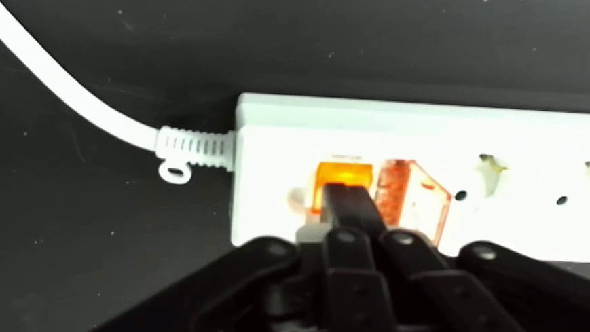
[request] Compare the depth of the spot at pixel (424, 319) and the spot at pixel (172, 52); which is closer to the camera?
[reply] spot at pixel (424, 319)
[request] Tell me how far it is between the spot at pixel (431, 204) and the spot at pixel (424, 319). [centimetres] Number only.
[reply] 8.7
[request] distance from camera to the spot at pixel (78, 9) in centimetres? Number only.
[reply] 17.9
